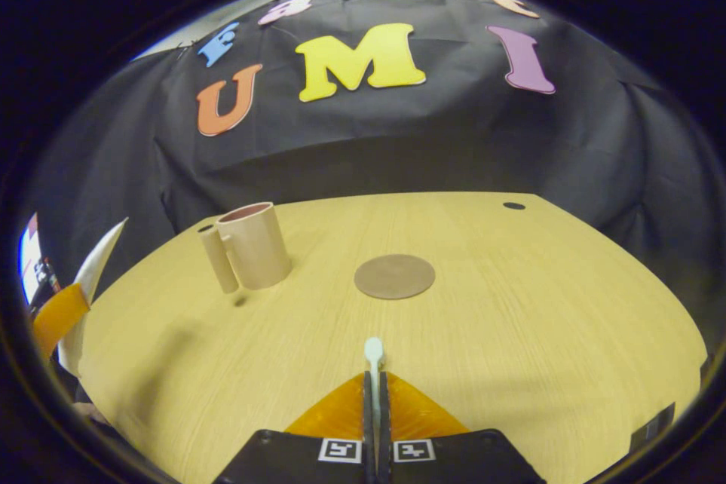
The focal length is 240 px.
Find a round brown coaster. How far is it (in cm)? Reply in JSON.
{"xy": [394, 275], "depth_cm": 28.3}
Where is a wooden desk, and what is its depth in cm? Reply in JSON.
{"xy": [512, 324], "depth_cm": 19.5}
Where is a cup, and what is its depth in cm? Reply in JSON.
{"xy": [255, 245], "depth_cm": 24.7}
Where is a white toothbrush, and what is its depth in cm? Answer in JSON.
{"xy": [373, 352], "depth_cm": 17.1}
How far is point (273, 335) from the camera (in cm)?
20.8
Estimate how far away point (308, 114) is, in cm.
52.4
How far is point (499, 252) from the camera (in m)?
0.32
